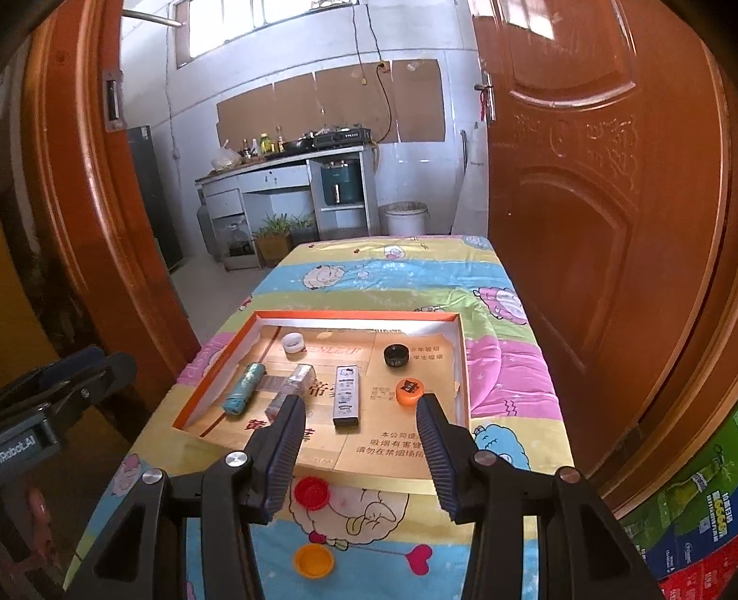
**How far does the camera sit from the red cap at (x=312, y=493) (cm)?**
20.8 centimeters.

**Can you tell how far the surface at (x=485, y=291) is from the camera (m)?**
0.470 meters.

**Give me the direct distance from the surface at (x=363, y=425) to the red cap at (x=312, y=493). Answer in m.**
0.086 meters.

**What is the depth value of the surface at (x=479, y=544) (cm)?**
4.3 centimeters.

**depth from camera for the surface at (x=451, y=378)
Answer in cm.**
31.4 centimeters.

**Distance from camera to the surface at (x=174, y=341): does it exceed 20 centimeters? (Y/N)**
Y.

